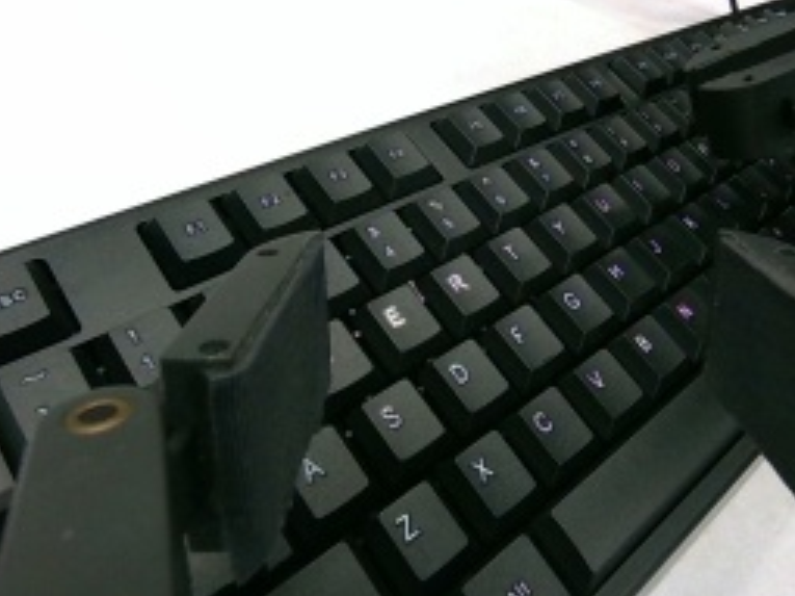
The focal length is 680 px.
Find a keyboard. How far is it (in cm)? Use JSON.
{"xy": [531, 450], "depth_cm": 14.5}
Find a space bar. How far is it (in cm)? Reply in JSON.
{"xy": [593, 525], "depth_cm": 13.8}
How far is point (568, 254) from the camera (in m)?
0.180
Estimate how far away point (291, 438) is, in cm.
8.4
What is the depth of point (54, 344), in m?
0.128
